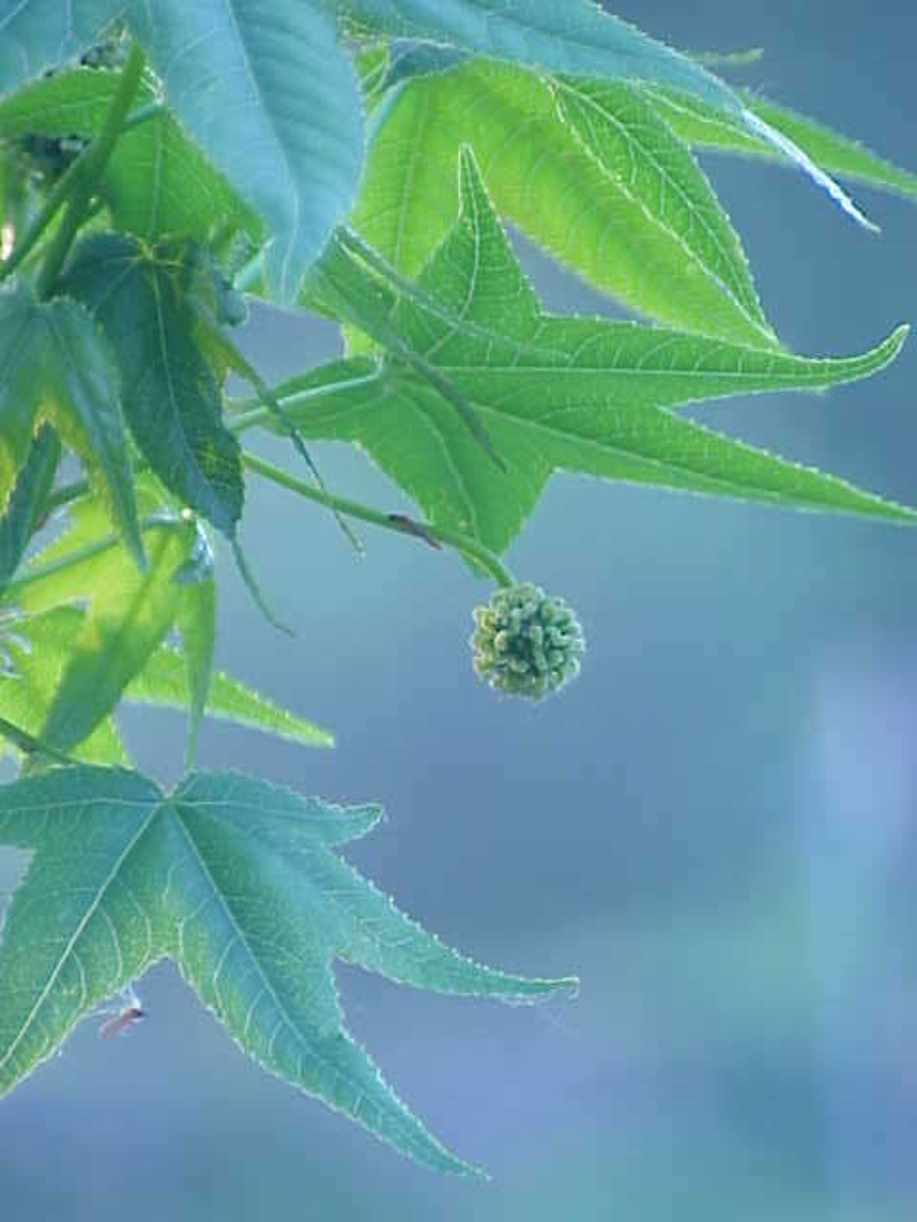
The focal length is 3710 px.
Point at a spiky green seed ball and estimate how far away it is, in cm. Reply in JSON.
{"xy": [526, 642], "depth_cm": 68.7}
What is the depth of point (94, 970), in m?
0.635
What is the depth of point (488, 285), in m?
0.666
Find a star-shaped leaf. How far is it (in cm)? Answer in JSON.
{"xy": [554, 396], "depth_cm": 67.8}
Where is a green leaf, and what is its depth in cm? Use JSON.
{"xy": [564, 189], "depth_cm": 69.4}
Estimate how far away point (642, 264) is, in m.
0.684
